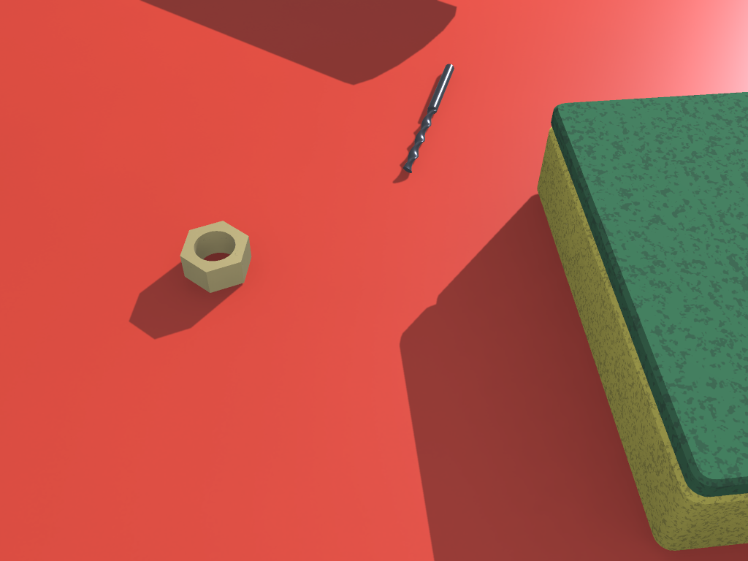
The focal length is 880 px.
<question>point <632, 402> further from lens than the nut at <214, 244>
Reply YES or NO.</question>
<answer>NO</answer>
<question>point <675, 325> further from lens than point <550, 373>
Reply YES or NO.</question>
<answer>NO</answer>
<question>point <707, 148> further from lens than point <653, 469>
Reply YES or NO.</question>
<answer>YES</answer>
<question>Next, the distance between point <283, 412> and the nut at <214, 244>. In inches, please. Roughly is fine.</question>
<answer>2 in</answer>
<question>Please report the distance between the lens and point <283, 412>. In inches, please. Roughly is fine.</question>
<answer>8 in</answer>
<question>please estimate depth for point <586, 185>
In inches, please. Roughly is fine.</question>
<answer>8 in</answer>
